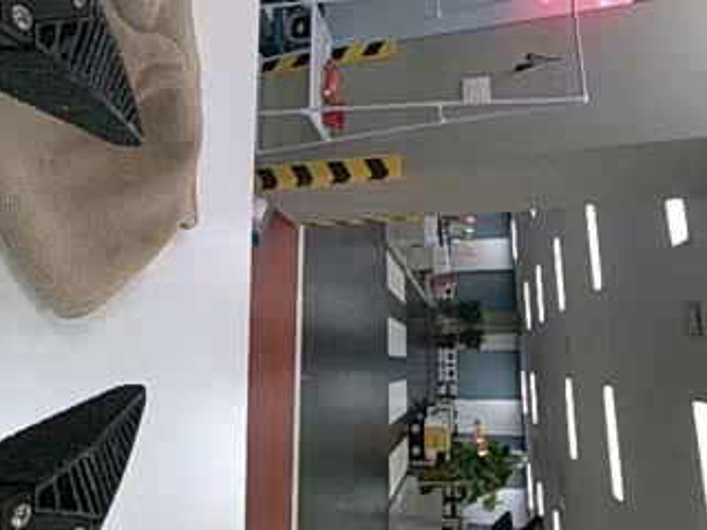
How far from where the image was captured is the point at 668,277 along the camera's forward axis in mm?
4116

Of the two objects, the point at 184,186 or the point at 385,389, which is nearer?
the point at 184,186

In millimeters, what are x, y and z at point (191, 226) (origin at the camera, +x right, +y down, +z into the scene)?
(-164, -39, 478)

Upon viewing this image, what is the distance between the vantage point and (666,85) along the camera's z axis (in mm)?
2072

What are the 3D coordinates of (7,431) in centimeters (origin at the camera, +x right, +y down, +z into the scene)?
(-20.8, 10.1, 27.8)

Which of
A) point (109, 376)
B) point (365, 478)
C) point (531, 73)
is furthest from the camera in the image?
point (365, 478)

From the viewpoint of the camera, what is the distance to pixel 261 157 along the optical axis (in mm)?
2468

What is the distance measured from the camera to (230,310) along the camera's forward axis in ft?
1.856

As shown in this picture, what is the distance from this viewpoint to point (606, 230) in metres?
5.861

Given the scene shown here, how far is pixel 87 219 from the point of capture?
34.1cm

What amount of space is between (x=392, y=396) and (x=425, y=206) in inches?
184.96

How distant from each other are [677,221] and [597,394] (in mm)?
3454

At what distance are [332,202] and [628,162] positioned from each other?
4.817 ft

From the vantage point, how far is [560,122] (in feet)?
7.047

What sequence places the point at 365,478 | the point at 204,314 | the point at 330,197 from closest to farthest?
the point at 204,314, the point at 330,197, the point at 365,478

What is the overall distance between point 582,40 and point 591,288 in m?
5.140

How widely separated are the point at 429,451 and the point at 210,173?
8640 millimetres

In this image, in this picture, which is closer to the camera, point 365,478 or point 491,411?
point 365,478

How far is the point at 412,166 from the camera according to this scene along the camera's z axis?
2.294m

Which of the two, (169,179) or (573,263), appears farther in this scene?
(573,263)

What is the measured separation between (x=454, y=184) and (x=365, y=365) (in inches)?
124.07

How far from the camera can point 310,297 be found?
349.1cm

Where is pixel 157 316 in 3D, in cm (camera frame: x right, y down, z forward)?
(-17.8, 4.7, 42.8)
